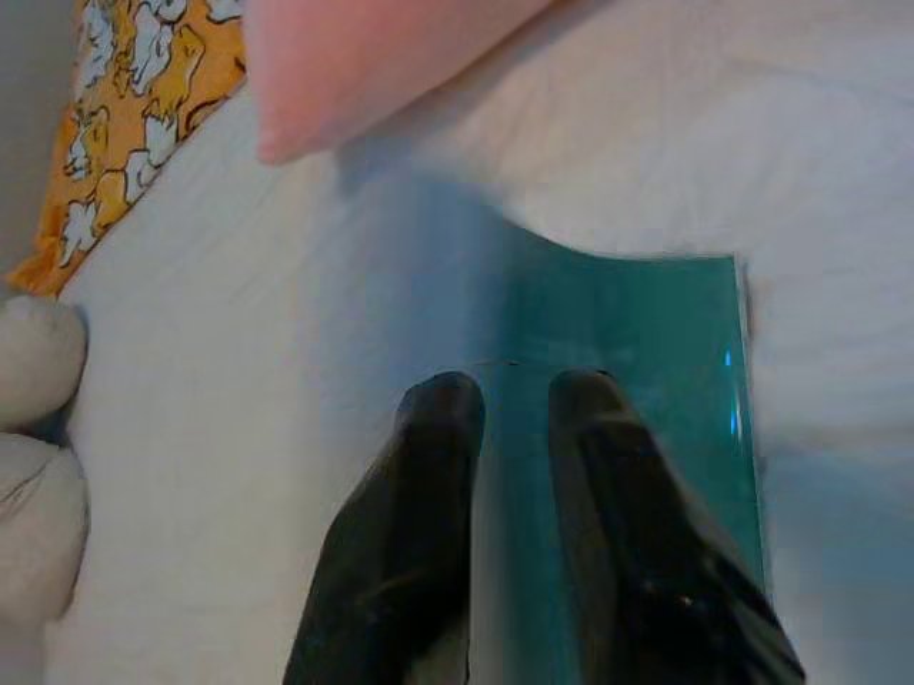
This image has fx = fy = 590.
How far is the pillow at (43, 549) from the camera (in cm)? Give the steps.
Real size ≈ 26.2 cm
Edges: (43, 443), (43, 622)
Apparent size = 622 - 443 = 179 px
Depth = focal length · real size / apparent size = 590 · 26.2 / 179 = 86.4 cm
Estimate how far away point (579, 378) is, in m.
0.10
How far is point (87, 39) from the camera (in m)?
1.16
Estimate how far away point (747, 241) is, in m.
0.27
